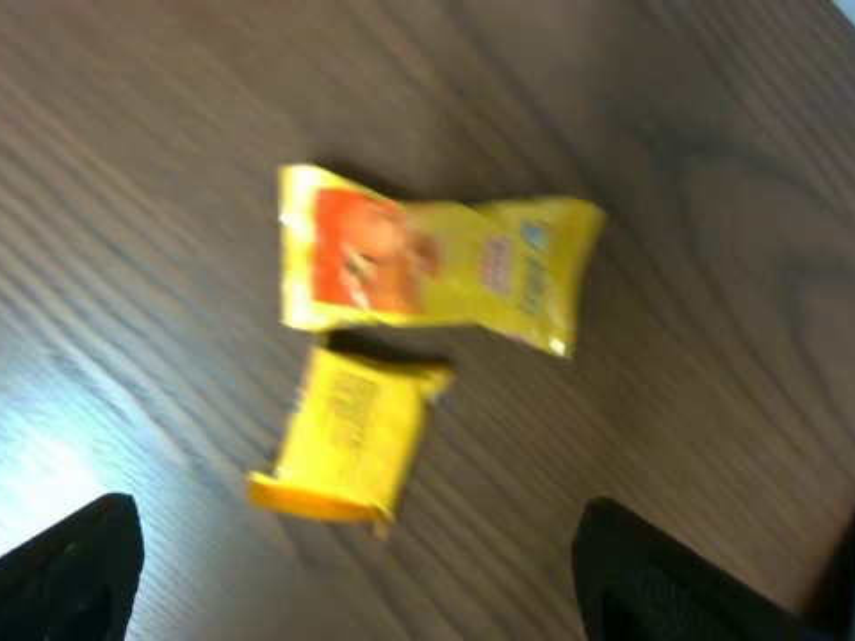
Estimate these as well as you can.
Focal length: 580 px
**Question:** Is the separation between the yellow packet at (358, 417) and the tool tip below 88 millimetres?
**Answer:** No

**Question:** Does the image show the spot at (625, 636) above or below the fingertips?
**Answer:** Below

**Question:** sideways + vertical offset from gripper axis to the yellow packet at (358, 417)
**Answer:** 3 millimetres right; 66 millimetres down

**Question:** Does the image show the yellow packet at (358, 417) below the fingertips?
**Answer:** No

